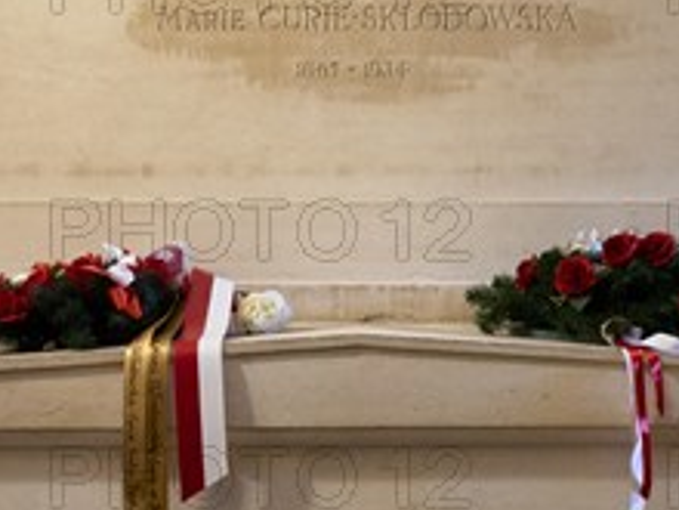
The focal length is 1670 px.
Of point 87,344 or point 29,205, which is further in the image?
point 29,205

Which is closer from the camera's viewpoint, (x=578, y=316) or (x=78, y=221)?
(x=578, y=316)

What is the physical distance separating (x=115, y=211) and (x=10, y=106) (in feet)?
1.45

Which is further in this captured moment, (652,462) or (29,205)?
(29,205)

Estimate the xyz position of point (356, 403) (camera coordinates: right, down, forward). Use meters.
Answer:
(0.04, 0.32, 3.60)

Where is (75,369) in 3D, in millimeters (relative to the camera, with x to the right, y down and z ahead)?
(-572, 248, 3615)

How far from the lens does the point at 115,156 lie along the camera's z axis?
4.71 m

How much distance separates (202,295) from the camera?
4.02m

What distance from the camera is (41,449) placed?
3.68 meters

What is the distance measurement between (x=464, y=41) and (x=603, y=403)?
1517 mm

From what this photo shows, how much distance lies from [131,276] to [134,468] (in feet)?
1.67

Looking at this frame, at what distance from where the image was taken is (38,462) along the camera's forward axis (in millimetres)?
3682

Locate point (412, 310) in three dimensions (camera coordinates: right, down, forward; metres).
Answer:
(0.20, 0.15, 4.52)

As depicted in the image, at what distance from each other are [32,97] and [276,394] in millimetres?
1540

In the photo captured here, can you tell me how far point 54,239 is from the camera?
15.2 ft

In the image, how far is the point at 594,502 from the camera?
367 centimetres

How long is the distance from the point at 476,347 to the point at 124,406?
2.52 feet

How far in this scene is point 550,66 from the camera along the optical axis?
15.6 feet

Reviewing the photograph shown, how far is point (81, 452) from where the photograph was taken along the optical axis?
368 cm

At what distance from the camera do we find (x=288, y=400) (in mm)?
3597

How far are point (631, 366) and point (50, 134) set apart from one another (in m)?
1.92
